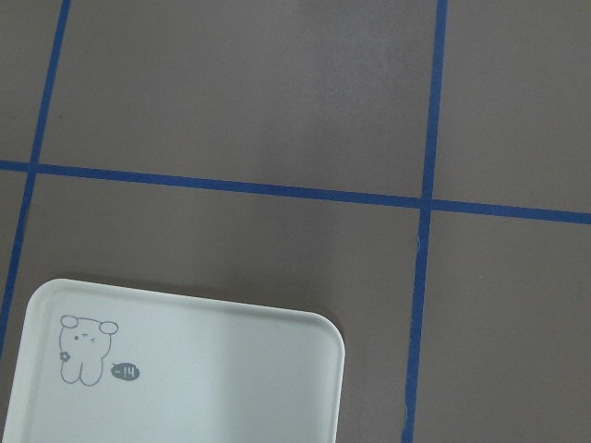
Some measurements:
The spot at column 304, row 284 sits 0.407 metres from the camera.
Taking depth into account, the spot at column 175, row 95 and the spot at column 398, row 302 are 0.305 metres apart.
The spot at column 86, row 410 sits 0.408 metres from the camera.
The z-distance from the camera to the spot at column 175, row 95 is 0.442 metres.
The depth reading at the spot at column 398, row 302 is 0.397 metres.
